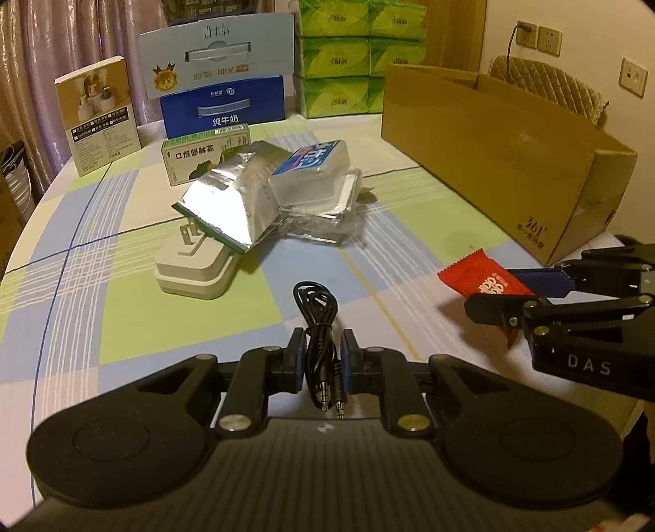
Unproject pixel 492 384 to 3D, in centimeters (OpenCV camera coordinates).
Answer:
(4.7, 3.5, 7.5)

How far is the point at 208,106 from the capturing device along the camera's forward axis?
0.459m

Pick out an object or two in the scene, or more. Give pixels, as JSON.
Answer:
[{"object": "coiled black audio cable", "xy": [321, 327]}]

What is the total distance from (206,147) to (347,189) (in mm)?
194

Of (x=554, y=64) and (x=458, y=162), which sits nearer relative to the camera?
(x=458, y=162)

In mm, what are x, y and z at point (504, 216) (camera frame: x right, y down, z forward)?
(187, -50, 288)

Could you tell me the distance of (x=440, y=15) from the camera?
0.651 m

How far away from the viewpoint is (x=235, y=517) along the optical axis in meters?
0.035

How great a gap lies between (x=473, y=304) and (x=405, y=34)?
0.560 meters

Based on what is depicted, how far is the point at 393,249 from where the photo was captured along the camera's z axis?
27.3 cm

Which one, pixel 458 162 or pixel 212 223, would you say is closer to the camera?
pixel 212 223

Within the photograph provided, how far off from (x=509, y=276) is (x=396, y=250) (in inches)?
4.48

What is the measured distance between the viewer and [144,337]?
0.194 metres

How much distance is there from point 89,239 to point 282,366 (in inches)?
12.37

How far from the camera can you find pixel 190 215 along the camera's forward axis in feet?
0.775

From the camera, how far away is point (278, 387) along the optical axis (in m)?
0.101

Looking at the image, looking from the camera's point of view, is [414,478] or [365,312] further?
[365,312]

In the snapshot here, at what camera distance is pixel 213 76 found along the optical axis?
16.69 inches
